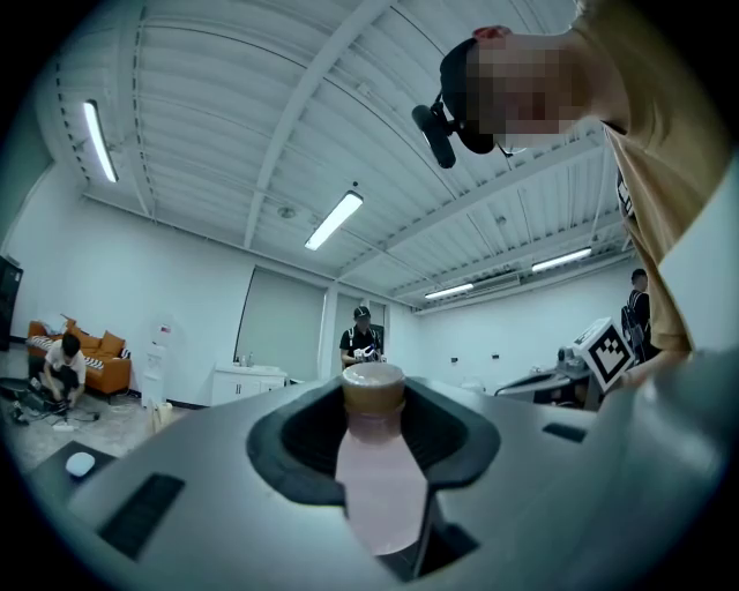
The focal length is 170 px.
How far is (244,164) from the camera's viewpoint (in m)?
1.34

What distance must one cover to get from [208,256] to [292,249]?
4.756ft

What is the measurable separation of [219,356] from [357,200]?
2.86 metres

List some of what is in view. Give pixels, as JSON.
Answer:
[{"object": "bottle", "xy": [378, 473]}]

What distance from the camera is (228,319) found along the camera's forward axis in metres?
2.28

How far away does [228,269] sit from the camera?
241.8 centimetres

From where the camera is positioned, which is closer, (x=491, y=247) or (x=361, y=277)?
(x=491, y=247)

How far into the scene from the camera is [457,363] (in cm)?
422.0

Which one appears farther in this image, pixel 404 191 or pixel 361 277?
pixel 361 277

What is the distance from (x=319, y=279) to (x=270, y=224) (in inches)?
60.22

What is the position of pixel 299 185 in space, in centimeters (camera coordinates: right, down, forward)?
(-78.1, -121.6, 168.9)

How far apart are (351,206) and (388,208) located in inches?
24.28

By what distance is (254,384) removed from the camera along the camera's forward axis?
191.1 centimetres

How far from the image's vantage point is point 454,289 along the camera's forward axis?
3526 millimetres

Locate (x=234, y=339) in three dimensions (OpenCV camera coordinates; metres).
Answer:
(-2.102, 0.722, 2.284)

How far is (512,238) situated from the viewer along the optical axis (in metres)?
2.29

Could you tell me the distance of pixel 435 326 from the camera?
16.248ft
